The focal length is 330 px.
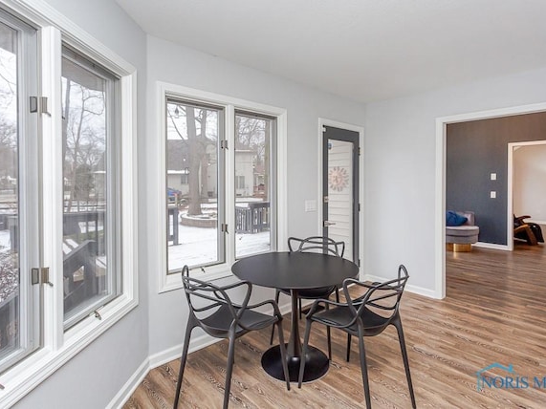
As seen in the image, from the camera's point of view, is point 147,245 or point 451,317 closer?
point 147,245

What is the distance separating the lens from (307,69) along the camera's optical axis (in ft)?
10.3

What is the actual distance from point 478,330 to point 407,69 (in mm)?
2526

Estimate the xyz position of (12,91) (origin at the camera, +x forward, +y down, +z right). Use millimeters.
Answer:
(1377, -471, -1082)

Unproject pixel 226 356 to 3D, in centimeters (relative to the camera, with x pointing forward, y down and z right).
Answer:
(263, 121, -37)

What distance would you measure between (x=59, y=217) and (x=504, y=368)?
305 cm

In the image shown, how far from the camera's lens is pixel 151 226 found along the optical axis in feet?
8.05

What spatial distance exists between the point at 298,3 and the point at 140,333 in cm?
241

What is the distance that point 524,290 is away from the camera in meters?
4.20

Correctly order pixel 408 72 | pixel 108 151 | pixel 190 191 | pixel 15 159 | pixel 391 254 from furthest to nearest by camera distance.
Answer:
pixel 391 254
pixel 408 72
pixel 190 191
pixel 108 151
pixel 15 159

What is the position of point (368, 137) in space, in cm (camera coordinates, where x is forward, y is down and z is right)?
(447, -91, 129)

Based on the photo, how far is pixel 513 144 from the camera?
6.72 meters

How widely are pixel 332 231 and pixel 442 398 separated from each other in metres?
2.23

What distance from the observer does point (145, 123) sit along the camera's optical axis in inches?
94.4

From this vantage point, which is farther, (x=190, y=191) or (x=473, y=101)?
(x=473, y=101)

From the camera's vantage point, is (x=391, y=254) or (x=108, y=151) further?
(x=391, y=254)

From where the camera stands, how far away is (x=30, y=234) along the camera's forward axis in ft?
4.82

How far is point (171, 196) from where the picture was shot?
2630mm

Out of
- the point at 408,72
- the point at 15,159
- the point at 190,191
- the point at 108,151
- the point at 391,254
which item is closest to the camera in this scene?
the point at 15,159

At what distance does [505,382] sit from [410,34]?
8.28 feet

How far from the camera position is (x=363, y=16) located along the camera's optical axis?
2.17 meters

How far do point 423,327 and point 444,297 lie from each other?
100cm

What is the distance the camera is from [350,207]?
432cm
